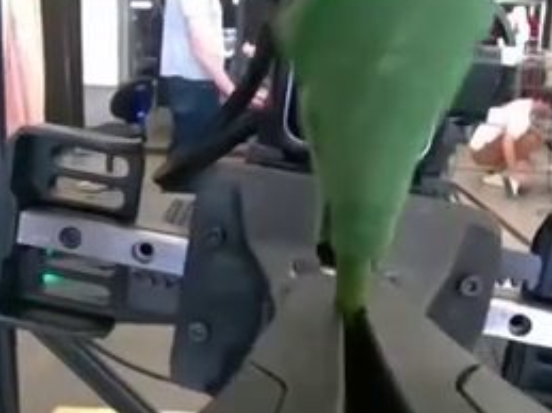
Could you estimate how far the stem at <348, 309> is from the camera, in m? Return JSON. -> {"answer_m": 0.091}
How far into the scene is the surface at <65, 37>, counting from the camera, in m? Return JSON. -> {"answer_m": 5.240}
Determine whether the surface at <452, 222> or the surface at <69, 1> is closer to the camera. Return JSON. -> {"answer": "surface at <452, 222>"}
